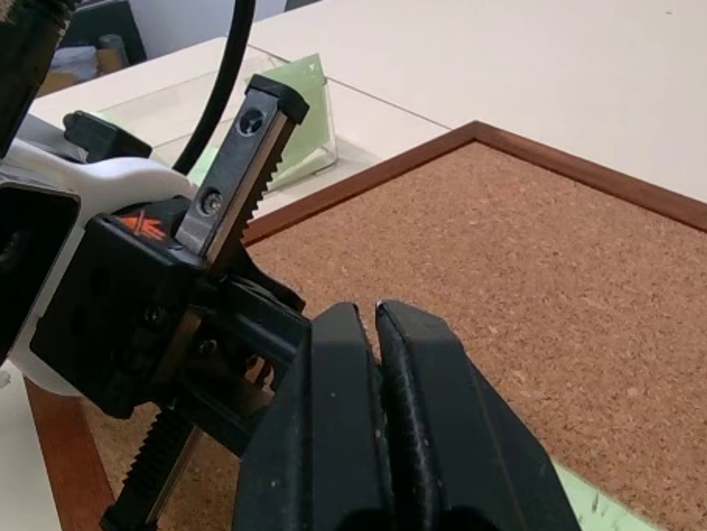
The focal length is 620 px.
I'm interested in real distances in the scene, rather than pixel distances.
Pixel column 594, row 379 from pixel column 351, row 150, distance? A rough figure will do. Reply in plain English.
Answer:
Estimated: 25 cm.
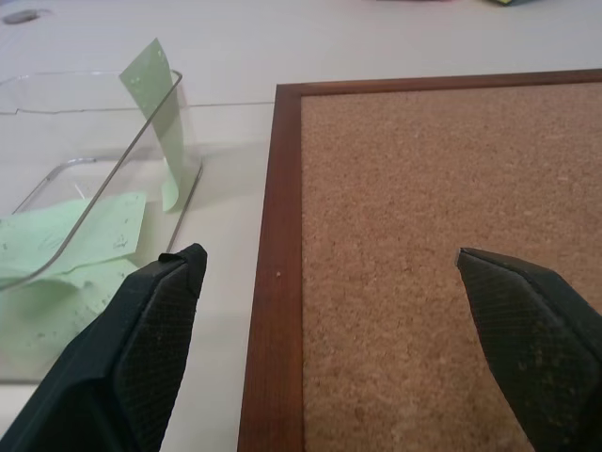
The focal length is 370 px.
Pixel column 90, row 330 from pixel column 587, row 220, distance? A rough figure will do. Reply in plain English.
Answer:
Estimated: 19 cm.
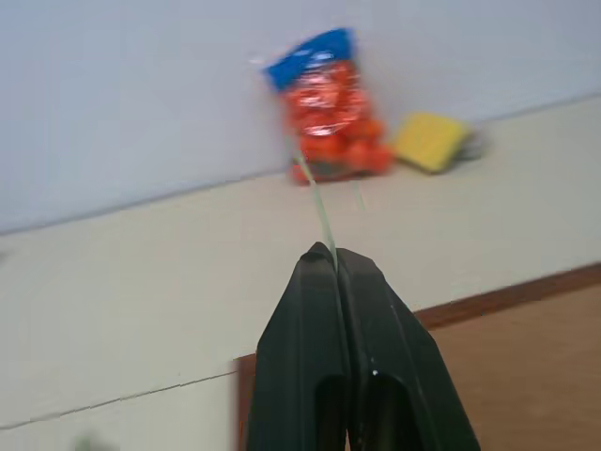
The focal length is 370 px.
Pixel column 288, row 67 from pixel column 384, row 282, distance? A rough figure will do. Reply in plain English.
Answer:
Estimated: 49 cm.
